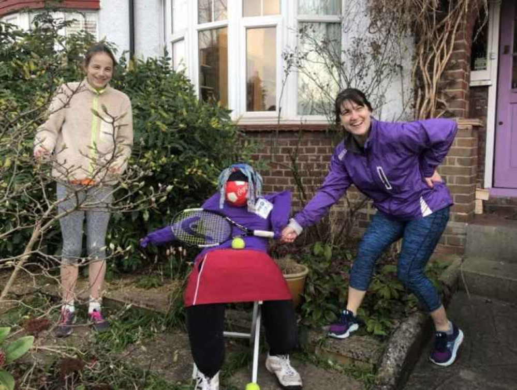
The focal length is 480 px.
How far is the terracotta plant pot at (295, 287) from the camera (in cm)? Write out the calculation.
Opposite edges: (305, 265), (295, 305)
True size ≈ 27.3 cm
Apparent size = √((305 − 295)² + (305 − 265)²) = 41 px
Distance = focal length × true size ÷ apparent size = 480 × 27.3 ÷ 41 = 319.6 cm
